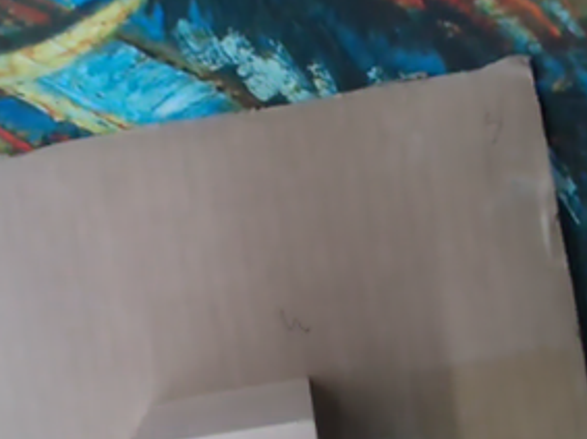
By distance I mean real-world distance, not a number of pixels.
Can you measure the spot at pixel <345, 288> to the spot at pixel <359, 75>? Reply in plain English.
I'd say 3.1 inches.

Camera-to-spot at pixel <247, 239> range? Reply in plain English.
Estimated at 13.5 inches.

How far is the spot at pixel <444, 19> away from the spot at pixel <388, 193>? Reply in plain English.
approx 2.6 inches

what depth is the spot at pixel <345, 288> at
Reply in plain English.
13.5 inches from the camera.

